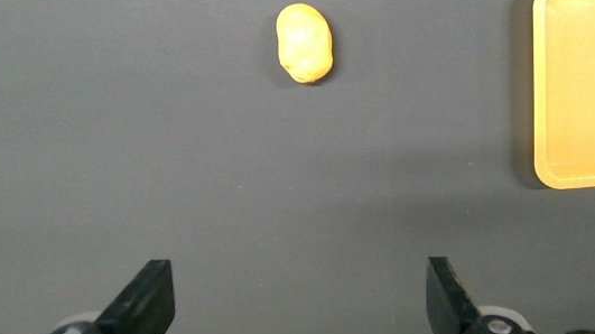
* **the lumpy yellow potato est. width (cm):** 6.2
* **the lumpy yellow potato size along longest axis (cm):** 9.3
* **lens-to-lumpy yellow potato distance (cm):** 49.8
